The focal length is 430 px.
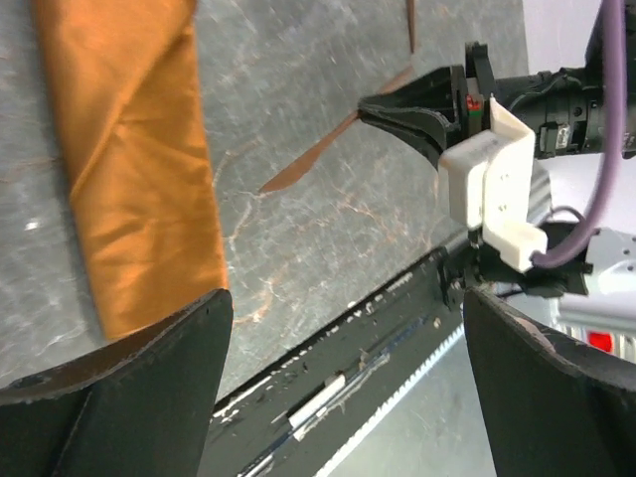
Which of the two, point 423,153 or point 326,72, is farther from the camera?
point 326,72

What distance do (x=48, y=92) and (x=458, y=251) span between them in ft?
1.481

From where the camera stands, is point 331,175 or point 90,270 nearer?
point 90,270

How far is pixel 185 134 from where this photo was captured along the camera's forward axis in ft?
0.886

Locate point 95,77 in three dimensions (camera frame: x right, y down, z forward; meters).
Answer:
(-0.117, -0.086, 0.237)

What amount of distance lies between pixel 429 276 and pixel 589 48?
1.019ft

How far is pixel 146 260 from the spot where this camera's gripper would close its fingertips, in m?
0.158

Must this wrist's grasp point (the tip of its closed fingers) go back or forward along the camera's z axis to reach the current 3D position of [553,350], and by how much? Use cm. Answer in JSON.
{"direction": "back", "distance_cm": 6.5}

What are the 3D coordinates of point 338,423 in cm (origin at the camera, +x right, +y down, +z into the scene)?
(2.0, 17.6, 40.6)

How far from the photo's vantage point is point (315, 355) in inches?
15.25

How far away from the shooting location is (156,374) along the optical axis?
91 millimetres

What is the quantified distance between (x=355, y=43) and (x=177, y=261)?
268 mm

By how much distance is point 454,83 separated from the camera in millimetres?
299

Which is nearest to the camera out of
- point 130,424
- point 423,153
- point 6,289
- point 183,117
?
point 130,424

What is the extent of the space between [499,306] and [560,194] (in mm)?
782

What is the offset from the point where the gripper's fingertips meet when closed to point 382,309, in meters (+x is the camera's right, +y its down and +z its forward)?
(0.059, 0.056, 0.300)

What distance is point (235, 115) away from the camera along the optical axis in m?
0.321

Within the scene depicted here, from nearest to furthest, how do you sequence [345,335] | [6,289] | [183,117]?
[6,289] → [183,117] → [345,335]

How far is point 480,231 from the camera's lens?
236mm

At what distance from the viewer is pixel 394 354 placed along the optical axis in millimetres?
461

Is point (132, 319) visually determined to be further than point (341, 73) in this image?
No

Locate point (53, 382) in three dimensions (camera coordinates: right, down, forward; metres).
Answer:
(-0.044, 0.024, 0.074)

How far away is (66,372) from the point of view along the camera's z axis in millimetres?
81

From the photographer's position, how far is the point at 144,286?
25.9 centimetres

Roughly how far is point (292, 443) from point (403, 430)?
0.169 metres

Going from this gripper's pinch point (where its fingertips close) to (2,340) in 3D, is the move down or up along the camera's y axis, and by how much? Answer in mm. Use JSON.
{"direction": "down", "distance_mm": 34}

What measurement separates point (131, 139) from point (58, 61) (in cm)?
5.1
